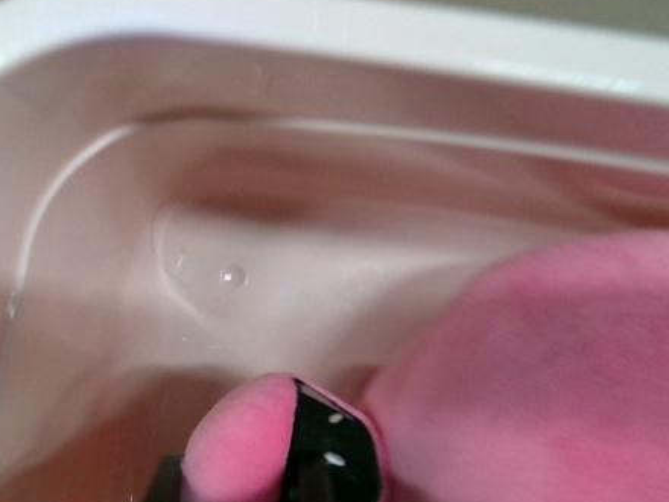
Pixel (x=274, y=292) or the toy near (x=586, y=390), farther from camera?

Pixel (x=274, y=292)

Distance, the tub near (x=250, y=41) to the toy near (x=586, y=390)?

13.6 cm

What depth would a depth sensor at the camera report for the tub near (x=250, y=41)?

10.3 cm

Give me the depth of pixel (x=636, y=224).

21.1 cm

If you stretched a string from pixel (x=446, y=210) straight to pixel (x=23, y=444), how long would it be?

17.0 cm

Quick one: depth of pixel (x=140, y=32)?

10.3 cm

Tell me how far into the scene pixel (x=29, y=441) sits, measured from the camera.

16.5 cm

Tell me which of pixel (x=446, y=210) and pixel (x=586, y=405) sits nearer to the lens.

Pixel (x=586, y=405)

